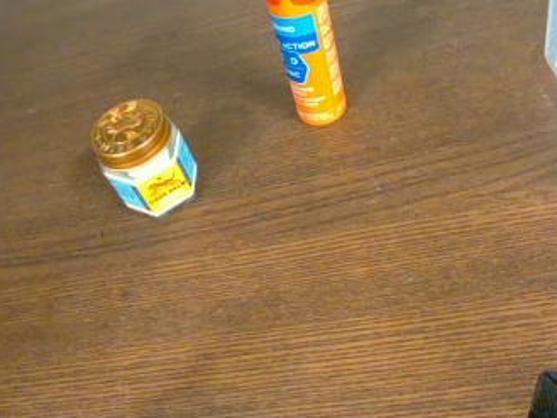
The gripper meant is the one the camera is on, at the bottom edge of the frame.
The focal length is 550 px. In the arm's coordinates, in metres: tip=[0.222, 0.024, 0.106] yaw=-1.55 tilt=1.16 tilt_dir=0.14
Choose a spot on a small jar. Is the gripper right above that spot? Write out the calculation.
Small jar: pixel (139, 144)
Spot straight below the gripper: below the image
Offset right in the image ≈ -0.081 m
Offset up in the image ≈ 0.156 m
Image right, in the arm's axes = (cos(yaw), sin(yaw)) = (cos(-1.55), sin(-1.55)) = (0.021, -1.000)
Image up, in the arm's axes = (-sin(yaw), cos(yaw)) = (1.000, 0.021)
Move = offset right × image right + offset up × image up = -0.081 × (0.021, -1.000) + 0.156 × (1.000, 0.021) = (0.154, 0.084) m
Target = tip + move = (0.222, 0.024) + (0.154, 0.084) = (0.376, 0.108) m
Distance to move = √(0.154² + 0.084²) = 0.175 m
Lined up (within 0.02 m)? 0.175 ≥ 0.02, so no
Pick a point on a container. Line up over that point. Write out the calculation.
Container: pixel (308, 71)
Spot straight below the gripper: below the image
Offset right in the image ≈ 0.000 m
Offset up in the image ≈ 0.197 m
Image right, in the arm's axes = (cos(yaw), sin(yaw)) = (cos(-1.55), sin(-1.55)) = (0.021, -1.000)
Image up, in the arm's axes = (-sin(yaw), cos(yaw)) = (1.000, 0.021)
Move = offset right × image right + offset up × image up = 0.000 × (0.021, -1.000) + 0.197 × (1.000, 0.021) = (0.197, 0.004) m
Target = tip + move = (0.222, 0.024) + (0.197, 0.004) = (0.419, 0.028) m
Distance to move = √(0.197² + 0.004²) = 0.197 m
Already lined up (within 0.02 m)? 0.197 ≥ 0.02, so no
